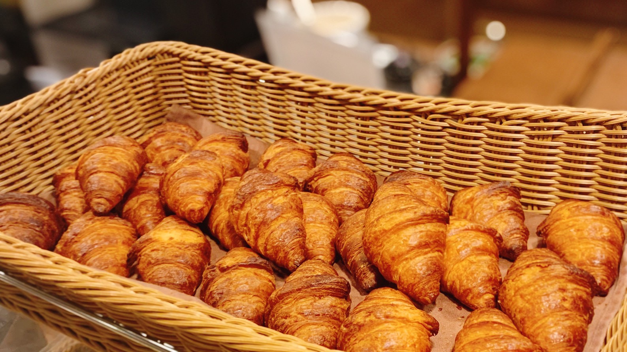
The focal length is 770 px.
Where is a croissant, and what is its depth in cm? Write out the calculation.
Position in the image: (406, 240)
Edges: (387, 182), (426, 303)
Size in pixels = sqrt((426 - 387)**2 + (303 - 182)**2) = 127 px
True size ~ 10.3 cm
Distance = focal length * true size / size in pixels = 770 * 10.3 / 127 = 62.4 cm
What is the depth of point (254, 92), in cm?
82.5
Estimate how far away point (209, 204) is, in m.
0.709
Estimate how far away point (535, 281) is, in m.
0.608
